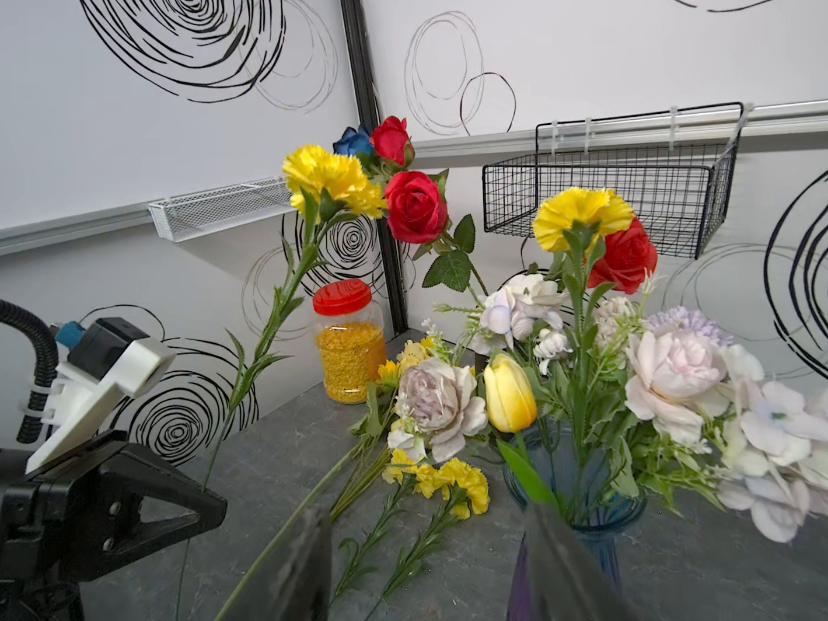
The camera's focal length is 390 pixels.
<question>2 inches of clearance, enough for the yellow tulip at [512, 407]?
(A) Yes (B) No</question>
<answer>A</answer>
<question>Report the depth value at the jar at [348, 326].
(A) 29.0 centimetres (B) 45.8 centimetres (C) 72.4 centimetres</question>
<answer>C</answer>
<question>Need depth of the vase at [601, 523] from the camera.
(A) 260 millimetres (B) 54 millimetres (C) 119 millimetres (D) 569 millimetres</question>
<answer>A</answer>
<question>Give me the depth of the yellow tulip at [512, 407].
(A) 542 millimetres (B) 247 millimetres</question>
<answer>B</answer>
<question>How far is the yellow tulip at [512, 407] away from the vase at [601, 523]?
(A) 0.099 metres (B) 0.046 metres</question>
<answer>A</answer>
